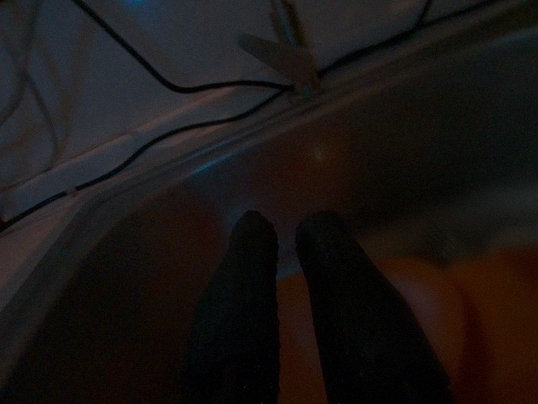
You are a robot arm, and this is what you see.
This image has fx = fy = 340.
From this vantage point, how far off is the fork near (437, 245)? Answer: About 0.334 metres.
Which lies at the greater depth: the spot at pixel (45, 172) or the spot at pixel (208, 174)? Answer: Probably the spot at pixel (45, 172).
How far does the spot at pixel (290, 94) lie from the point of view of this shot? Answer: It's 0.369 metres away.
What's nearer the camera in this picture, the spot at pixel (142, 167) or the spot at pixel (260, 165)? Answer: Looks like the spot at pixel (260, 165).
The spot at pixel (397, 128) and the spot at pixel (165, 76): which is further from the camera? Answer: My answer is the spot at pixel (165, 76).
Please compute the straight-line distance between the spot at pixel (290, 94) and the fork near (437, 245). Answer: My estimate is 0.219 metres.
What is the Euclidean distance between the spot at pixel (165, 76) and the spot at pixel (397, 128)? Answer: roughly 0.253 metres
